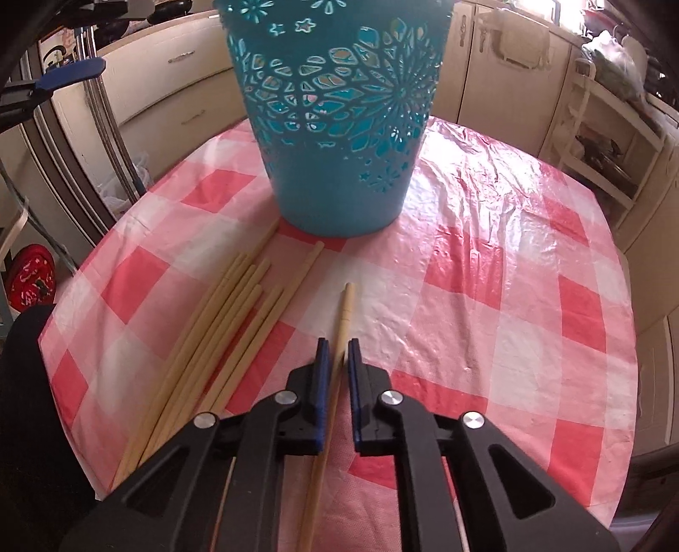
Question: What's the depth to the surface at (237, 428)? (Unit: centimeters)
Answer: 7.0 centimetres.

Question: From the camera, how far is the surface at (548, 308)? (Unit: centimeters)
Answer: 13.6 centimetres.

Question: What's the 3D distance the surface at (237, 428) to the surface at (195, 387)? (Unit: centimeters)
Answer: 6.2 centimetres.

